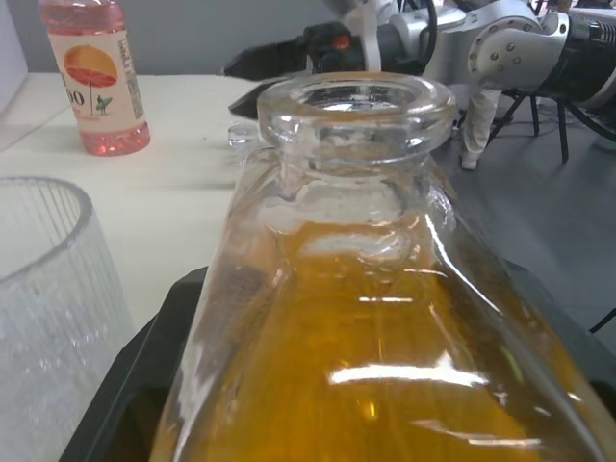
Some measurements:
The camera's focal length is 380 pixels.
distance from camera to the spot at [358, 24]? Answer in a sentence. Relative to the camera, the spot at [358, 24] sits at a depth of 27.6 centimetres.
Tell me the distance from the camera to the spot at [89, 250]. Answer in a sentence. Measured from the camera, the spot at [89, 250] is 11.1 centimetres away.
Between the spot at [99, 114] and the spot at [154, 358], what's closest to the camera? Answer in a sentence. When the spot at [99, 114] and the spot at [154, 358] are compared by distance to the camera, the closer is the spot at [154, 358].
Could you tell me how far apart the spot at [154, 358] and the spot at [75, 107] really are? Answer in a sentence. The straight-line distance between the spot at [154, 358] and the spot at [75, 107] is 36.0 centimetres.
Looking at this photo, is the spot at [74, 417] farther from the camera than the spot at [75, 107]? No.
